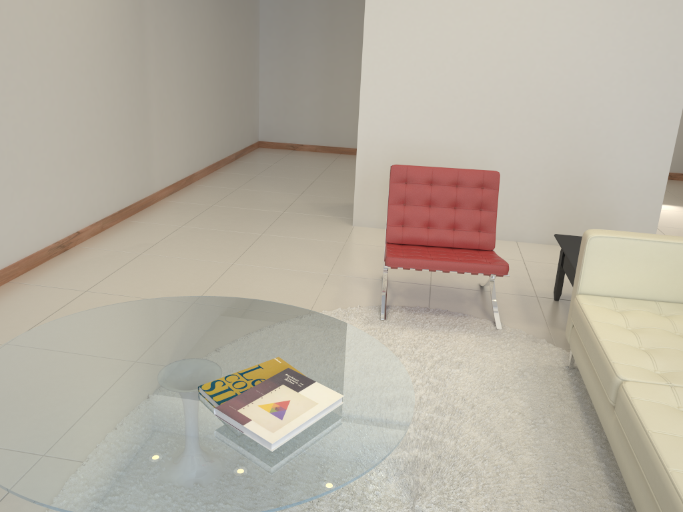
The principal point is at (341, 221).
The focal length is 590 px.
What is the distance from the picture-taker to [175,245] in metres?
4.53

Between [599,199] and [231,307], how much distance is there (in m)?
3.44

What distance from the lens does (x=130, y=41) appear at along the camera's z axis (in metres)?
4.92

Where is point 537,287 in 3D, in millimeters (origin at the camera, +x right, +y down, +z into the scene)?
(1346, 458, 4059)

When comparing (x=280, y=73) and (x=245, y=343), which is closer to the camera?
(x=245, y=343)

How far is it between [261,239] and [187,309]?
2.19m

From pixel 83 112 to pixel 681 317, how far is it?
4.03m

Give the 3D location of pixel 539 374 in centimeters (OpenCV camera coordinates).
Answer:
(99, 77, 295)

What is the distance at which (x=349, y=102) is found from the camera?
8.35 meters

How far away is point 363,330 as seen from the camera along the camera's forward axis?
3.32 metres

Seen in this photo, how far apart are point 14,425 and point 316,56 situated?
7.13 metres

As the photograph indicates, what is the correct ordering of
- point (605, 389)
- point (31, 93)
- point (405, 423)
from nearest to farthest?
1. point (405, 423)
2. point (605, 389)
3. point (31, 93)

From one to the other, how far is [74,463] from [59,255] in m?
2.92

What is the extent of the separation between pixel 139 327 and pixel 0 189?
185 cm

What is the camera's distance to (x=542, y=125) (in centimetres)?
472

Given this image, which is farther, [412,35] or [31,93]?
[412,35]

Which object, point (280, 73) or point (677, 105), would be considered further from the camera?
point (280, 73)

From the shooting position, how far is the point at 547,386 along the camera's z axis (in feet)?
9.34

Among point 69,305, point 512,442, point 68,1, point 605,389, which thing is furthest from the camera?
point 68,1

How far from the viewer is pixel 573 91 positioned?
4.61 metres

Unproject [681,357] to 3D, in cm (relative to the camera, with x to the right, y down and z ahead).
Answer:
(132, 53, 229)

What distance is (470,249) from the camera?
376cm

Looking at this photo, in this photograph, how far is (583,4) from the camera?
4429mm
